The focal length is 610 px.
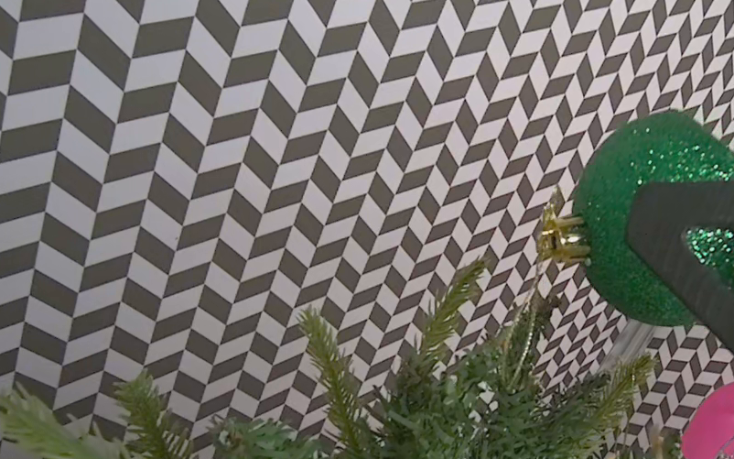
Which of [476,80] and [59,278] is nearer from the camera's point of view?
[59,278]

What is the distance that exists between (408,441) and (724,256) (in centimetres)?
11.0

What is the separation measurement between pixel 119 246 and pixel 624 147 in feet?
1.308

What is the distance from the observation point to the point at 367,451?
8.59 inches

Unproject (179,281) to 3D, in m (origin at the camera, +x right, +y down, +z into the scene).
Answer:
(-0.129, 0.041, 0.516)

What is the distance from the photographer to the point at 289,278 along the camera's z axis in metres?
0.553

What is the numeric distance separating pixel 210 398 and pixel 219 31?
0.994 ft

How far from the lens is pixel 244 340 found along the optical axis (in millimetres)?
571

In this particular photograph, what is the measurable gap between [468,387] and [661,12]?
0.508 m

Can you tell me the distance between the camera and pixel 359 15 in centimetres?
45.4

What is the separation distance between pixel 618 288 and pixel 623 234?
0.021m

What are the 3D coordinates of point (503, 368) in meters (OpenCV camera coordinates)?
(0.050, 0.049, 0.221)

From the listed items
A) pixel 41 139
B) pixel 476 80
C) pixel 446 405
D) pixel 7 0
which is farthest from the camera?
pixel 476 80

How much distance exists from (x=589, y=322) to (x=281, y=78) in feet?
1.663

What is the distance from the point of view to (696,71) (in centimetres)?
61.1

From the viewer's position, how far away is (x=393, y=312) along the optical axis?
62.6 centimetres

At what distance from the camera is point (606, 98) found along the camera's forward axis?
0.582m

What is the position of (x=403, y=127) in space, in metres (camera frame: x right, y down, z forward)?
(0.034, -0.073, 0.514)

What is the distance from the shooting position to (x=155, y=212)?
480 millimetres

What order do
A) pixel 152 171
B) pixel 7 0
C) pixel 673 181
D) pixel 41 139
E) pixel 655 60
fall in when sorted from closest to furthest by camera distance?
pixel 673 181 → pixel 7 0 → pixel 41 139 → pixel 152 171 → pixel 655 60

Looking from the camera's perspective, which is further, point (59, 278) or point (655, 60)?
point (655, 60)

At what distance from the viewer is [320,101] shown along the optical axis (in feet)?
1.566

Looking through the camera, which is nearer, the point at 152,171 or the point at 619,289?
the point at 619,289
